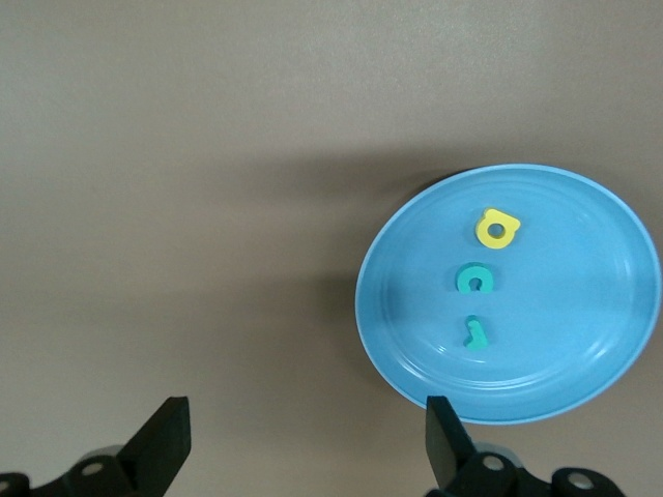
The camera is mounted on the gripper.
Query: Is the blue plate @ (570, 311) to your left, gripper-wise? (Y/N)
Result: N
Query: In the wrist camera, up or down from the end effector centerline, how far is the blue plate in centimetres? Answer in a sentence.
Result: In the gripper frame, the vertical correction needed to align with the blue plate is 1cm up.
